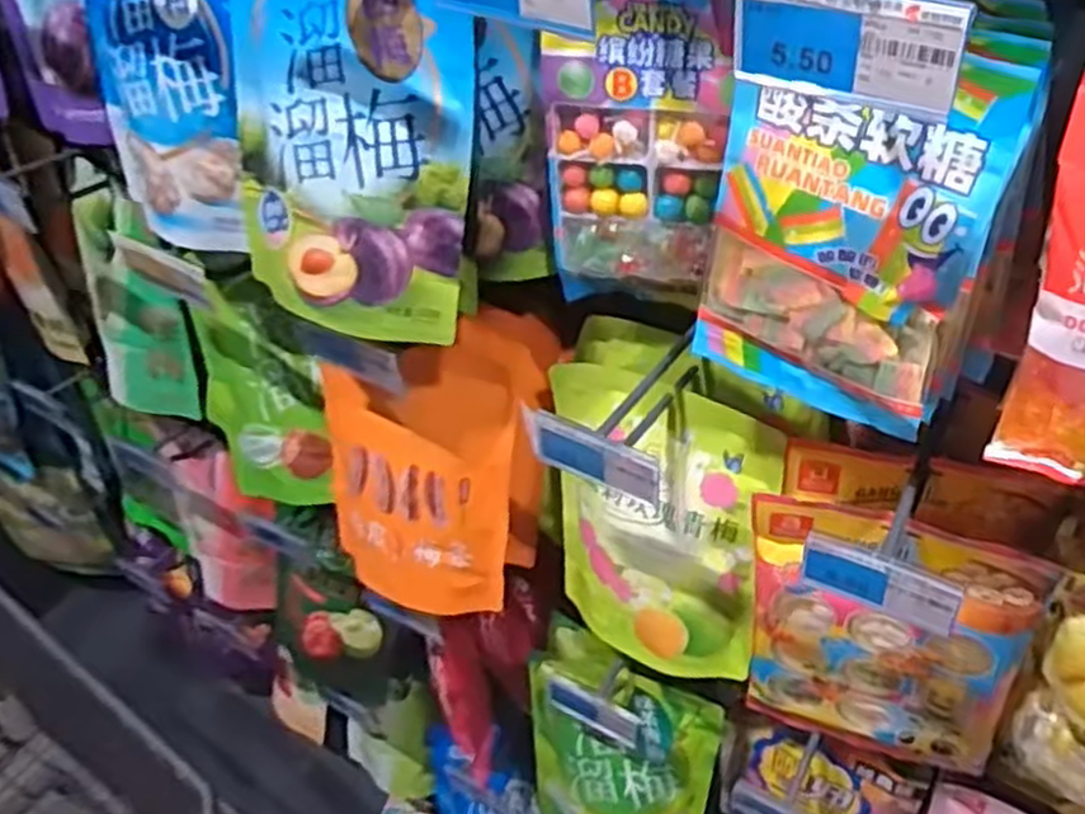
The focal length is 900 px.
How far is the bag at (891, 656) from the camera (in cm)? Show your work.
Edges: (751, 514), (1049, 603)
Physical span ~ 20.9 cm
Span in pixels = sqrt((1049 - 751)**2 + (603 - 514)**2) = 311 px
Distance = focal length * physical span / span in pixels = 900 * 20.9 / 311 = 60.5 cm
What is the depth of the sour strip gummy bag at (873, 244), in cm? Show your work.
Edges: (970, 51), (885, 433)
Physical span ~ 18.7 cm
Span in pixels = sqrt((970 - 885)**2 + (433 - 51)**2) = 391 px
Distance = focal length * physical span / span in pixels = 900 * 18.7 / 391 = 43.0 cm
